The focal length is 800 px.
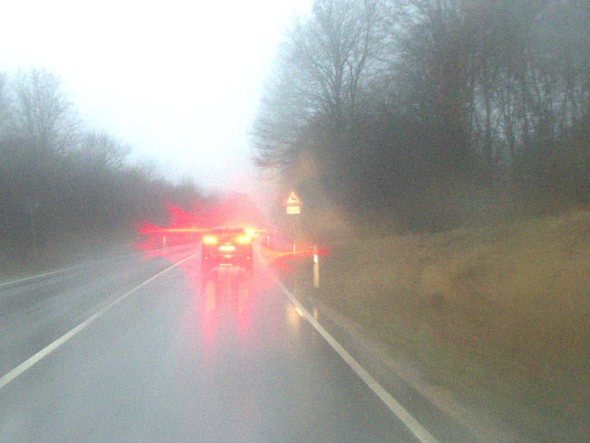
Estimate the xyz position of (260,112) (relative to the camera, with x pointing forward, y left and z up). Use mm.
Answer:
(35414, 1527, 4555)

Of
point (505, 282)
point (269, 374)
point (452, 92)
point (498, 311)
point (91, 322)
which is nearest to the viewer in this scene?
point (498, 311)

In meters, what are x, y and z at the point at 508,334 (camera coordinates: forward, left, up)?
(10.78, -2.79, -1.41)

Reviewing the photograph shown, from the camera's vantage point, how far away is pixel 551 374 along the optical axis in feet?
29.3

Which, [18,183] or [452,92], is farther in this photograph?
[18,183]

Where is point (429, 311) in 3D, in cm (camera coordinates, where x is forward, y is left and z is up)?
(1268, -208, -133)

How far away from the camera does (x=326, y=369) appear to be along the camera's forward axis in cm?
3513

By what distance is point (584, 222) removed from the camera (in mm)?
15432

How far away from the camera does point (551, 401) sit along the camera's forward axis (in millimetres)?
7552

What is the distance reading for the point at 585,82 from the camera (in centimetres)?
2624

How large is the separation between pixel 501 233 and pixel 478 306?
5.15 metres

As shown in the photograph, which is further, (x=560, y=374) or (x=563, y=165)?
(x=563, y=165)

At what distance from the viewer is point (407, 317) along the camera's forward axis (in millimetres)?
13672

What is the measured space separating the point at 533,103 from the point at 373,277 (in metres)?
11.9

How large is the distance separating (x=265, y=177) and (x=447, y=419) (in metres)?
28.7

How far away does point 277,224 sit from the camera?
3556 centimetres

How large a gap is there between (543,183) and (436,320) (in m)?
14.8

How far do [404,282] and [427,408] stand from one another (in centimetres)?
1093

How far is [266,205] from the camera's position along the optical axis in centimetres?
3549

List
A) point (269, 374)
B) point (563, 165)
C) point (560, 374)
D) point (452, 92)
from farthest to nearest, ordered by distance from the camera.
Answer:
1. point (269, 374)
2. point (452, 92)
3. point (563, 165)
4. point (560, 374)

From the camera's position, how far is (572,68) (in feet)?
86.2

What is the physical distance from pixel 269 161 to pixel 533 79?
11990mm

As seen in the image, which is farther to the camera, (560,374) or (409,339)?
(409,339)
